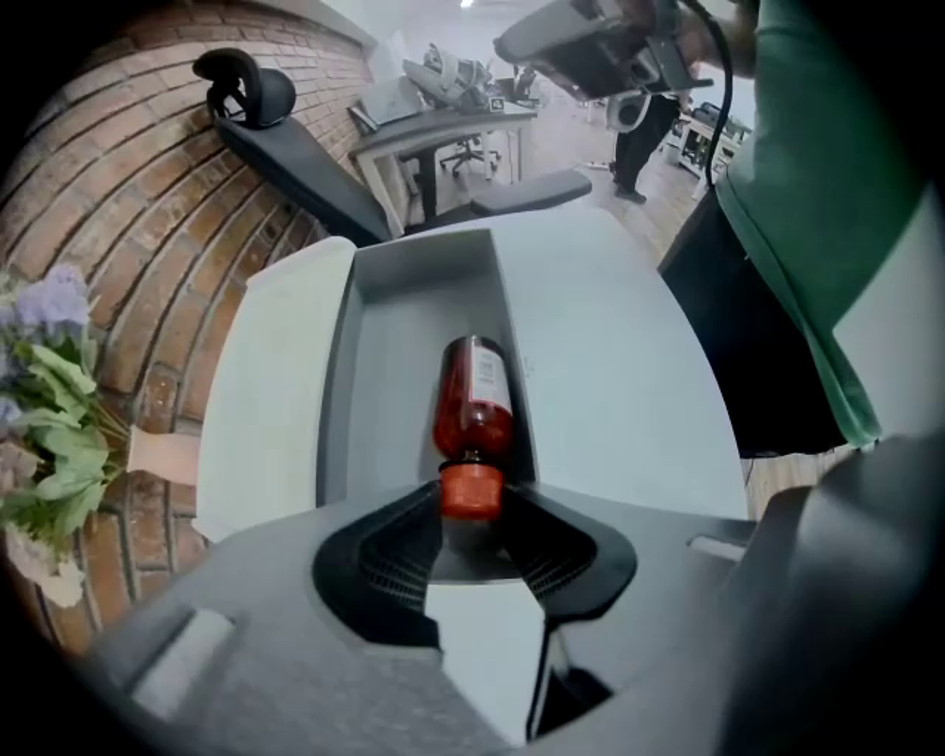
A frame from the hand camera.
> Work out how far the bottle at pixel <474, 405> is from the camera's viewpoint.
Roughly 0.118 metres.
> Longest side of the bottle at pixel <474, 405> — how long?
Roughly 0.105 metres.
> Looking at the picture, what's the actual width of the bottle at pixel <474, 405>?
Roughly 0.042 metres.
